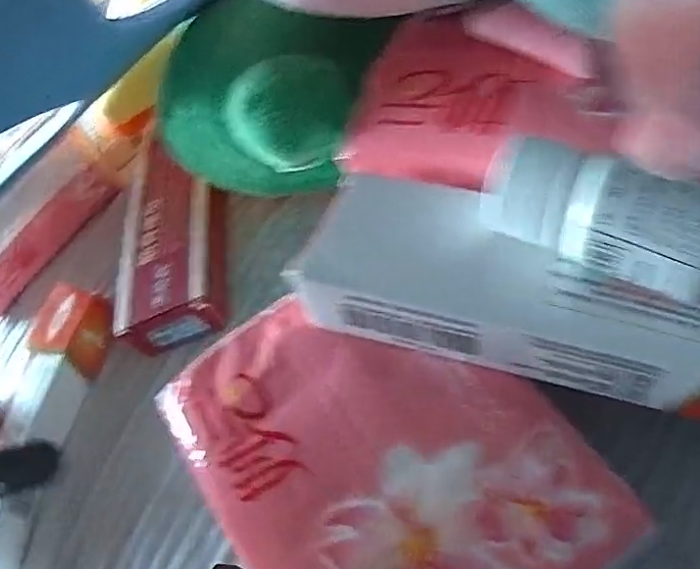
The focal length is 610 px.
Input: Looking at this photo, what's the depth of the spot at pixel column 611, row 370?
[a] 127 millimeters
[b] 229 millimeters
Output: [a] 127 millimeters
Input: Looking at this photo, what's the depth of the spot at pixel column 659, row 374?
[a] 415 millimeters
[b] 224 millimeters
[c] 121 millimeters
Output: [c] 121 millimeters
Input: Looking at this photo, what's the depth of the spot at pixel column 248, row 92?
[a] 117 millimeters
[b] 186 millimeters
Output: [b] 186 millimeters
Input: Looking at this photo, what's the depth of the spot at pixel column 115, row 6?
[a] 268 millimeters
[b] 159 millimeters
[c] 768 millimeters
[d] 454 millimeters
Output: [a] 268 millimeters
